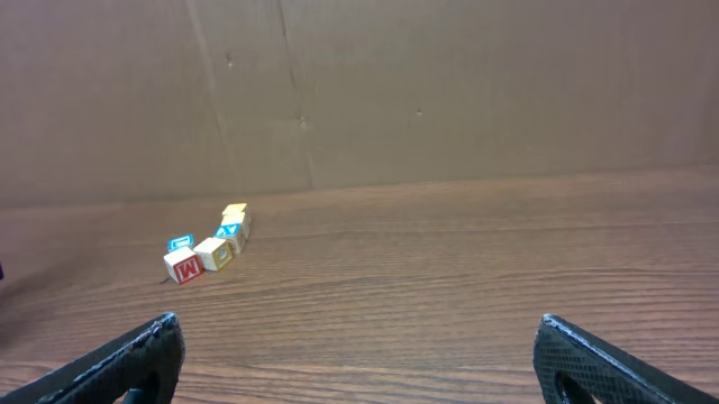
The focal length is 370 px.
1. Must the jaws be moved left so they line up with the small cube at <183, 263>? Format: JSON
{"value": true}
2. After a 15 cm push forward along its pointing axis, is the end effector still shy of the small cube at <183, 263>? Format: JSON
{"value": true}
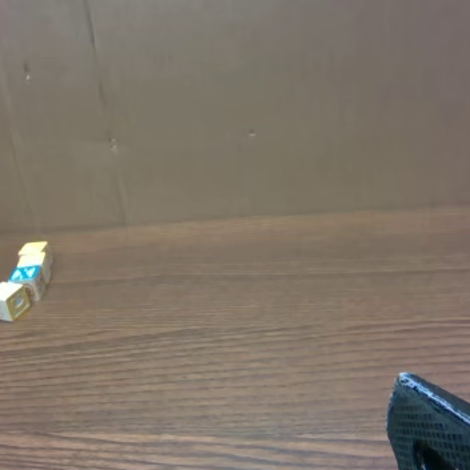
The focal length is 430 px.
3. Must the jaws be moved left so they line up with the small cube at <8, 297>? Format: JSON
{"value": true}
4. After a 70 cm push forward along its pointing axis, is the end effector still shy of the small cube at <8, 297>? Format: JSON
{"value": false}
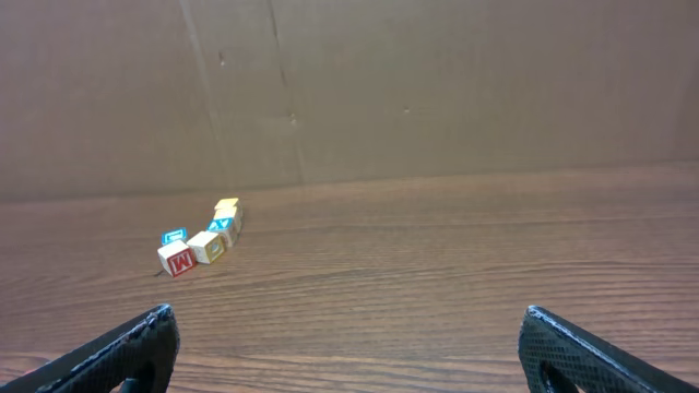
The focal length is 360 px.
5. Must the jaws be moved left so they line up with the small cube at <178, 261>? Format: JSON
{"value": true}
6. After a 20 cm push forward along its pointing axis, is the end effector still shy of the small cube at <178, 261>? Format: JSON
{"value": true}
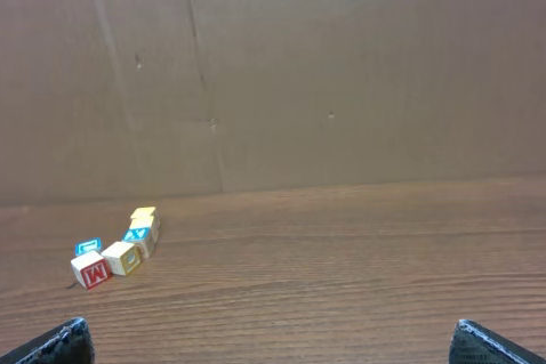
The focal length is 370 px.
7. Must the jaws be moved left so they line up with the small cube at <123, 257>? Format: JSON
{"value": true}
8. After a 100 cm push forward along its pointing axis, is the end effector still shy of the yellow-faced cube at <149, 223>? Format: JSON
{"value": false}
